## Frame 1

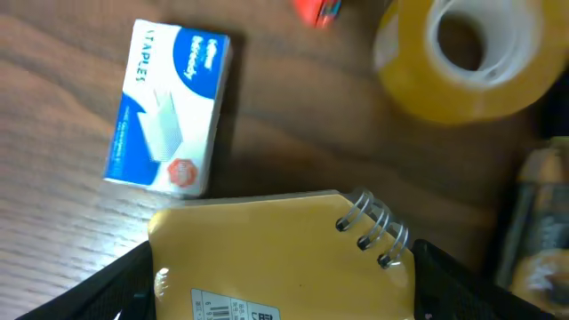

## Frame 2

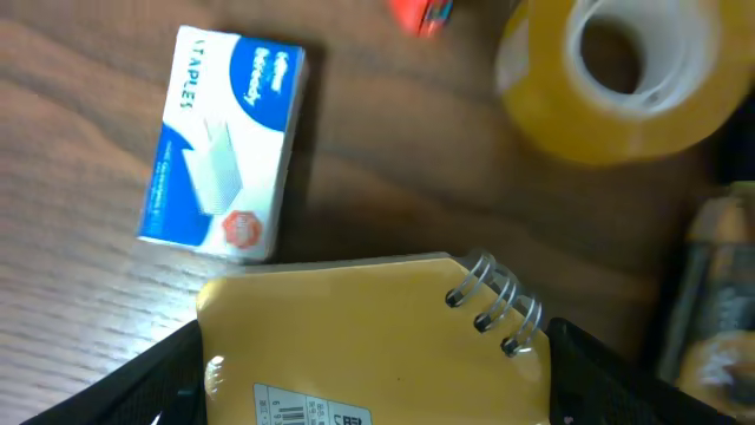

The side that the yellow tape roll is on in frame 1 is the right.
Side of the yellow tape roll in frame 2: right.
